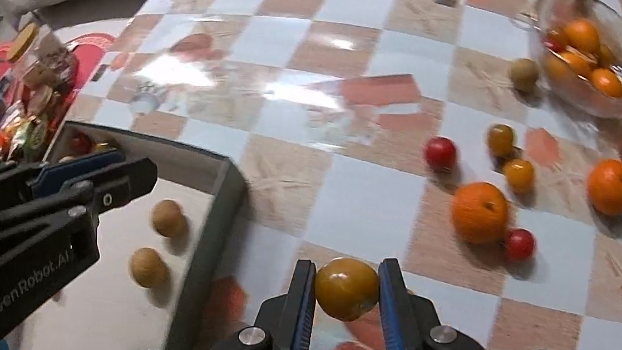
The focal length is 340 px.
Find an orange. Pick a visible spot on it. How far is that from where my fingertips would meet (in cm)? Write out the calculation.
Where the fingertips would meet: at (348, 279), depth ≈ 12.9 cm
Orange: at (478, 216), depth ≈ 18.0 cm
Ahead = object depth - fingertip depth = 18.0 - 12.9 = 5.1 cm
Right of the fingertips ≈ 7.3 cm
Down from the fingertips ≈ -1.9 cm
Distance = √(ahead² + right² + down²) = √(5.1² + 7.3² + (-1.9)²) = 9.1 cm
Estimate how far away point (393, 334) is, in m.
0.084
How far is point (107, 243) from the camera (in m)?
0.223
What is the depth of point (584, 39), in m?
0.221
